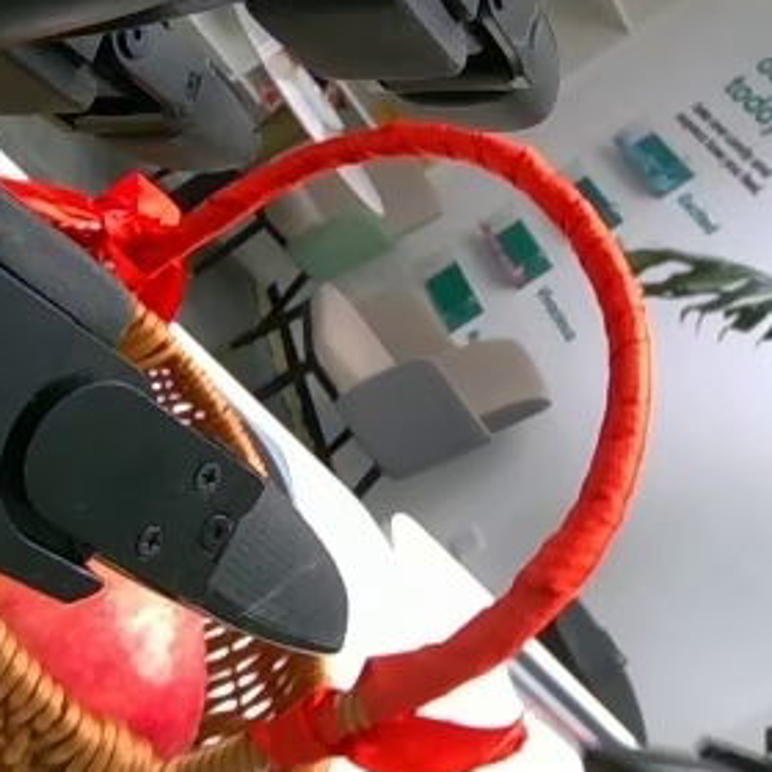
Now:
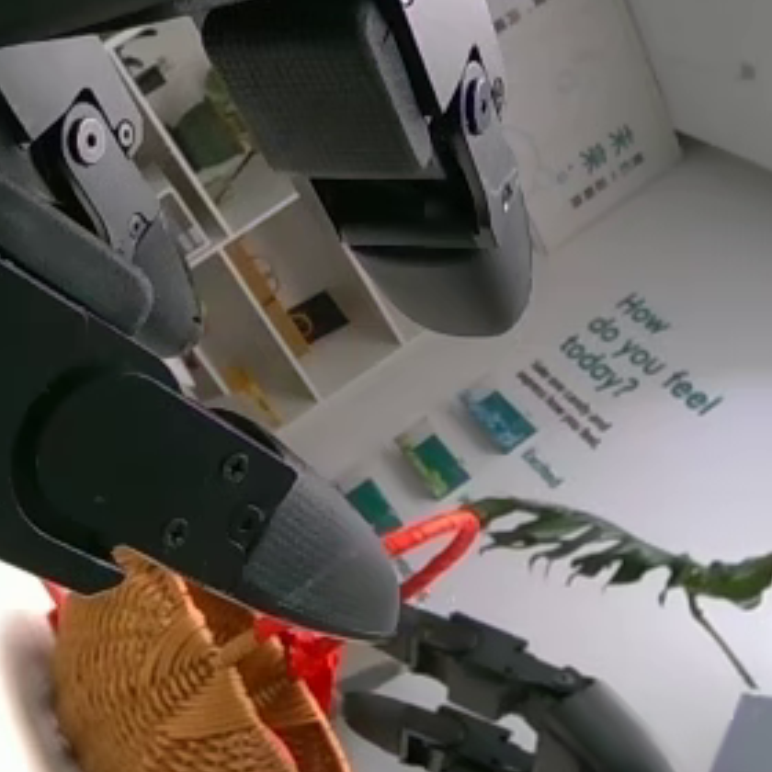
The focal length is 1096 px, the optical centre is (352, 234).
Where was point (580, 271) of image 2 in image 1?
[752, 7]
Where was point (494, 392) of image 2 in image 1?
[652, 135]
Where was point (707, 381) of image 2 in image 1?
out of view
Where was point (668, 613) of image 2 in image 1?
out of view
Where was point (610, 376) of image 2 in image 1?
out of view
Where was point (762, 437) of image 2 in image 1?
out of view
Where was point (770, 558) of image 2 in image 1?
out of view
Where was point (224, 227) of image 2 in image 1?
out of view
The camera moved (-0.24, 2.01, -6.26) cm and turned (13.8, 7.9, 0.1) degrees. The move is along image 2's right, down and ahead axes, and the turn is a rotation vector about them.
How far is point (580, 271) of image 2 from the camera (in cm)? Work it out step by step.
Match in image 1: (752, 7)
Lens distortion: small
Corrected for the turn = (752, 7) rotated by (-13.8, -7.9, -0.1) degrees = (581, 278)
Parallax in y = 278 − 271 = 7 px, too small to triangulate
Depth ≈ 410.7 cm
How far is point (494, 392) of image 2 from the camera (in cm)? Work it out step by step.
Match in image 1: (652, 135)
Lens distortion: small
Corrected for the turn = (652, 135) rotated by (-13.8, -7.9, -0.1) degrees = (495, 400)
Parallax in y = 400 − 392 = 8 px, too small to triangulate
Depth ≈ 383.8 cm
